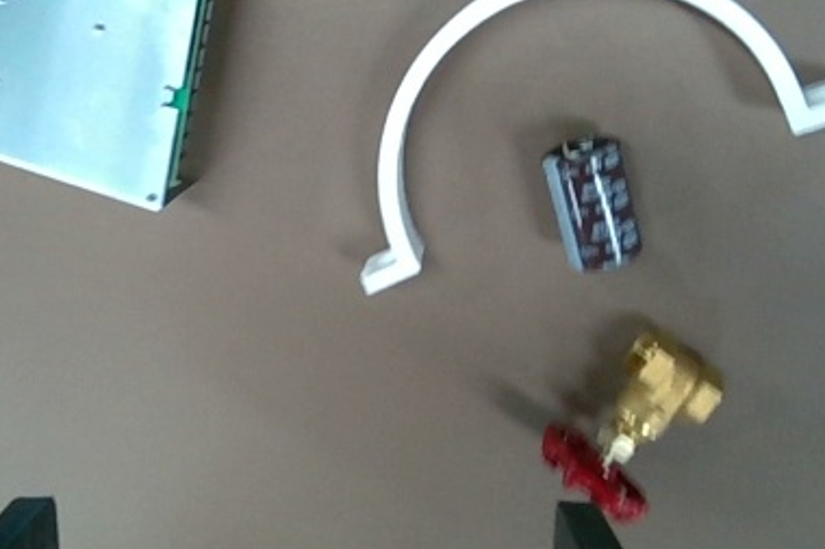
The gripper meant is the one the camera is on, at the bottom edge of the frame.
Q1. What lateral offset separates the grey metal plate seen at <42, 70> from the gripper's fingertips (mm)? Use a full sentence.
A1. To line the gripper up with the grey metal plate seen at <42, 70>, it needs to move 115 millimeters left.

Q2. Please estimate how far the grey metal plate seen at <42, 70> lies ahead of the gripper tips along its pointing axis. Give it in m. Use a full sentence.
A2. Depth-wise, along the approach, the grey metal plate seen at <42, 70> lies in front of the fingers by 0.177 meters.

